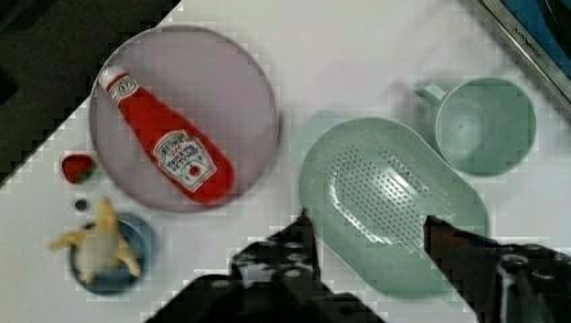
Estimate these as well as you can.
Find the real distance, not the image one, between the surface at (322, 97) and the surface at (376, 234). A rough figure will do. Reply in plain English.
Going straight from the surface at (322, 97) to the surface at (376, 234) covers 204 mm.
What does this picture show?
It shows a white tabletop seen from above, with a ketchup bottle on a plate, a green strainer, a green cup, a strawberry and a small bowl holding a toy, with black gripper parts in the foreground.
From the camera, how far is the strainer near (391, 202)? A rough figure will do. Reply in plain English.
From the lens, the strainer near (391, 202) is about 567 mm away.
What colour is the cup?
The cup is pale green.
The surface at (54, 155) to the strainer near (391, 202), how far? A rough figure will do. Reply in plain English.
The Euclidean distance from the surface at (54, 155) to the strainer near (391, 202) measures 469 mm.
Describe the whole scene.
A white surface holds a pinkish-grey plate with a red ketchup bottle lying on it, and to the right are a pale green strainer with small holes and a matching cup. On the left are a strawberry, a small dark round item and a blue-grey bowl with a yellowish turtle-like toy in it. Black gripper parts reach in from the bottom edge, and dark areas show at the upper left.
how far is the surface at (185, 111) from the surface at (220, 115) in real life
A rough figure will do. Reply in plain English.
The distance of the surface at (220, 115) from the surface at (185, 111) is about 49 mm.
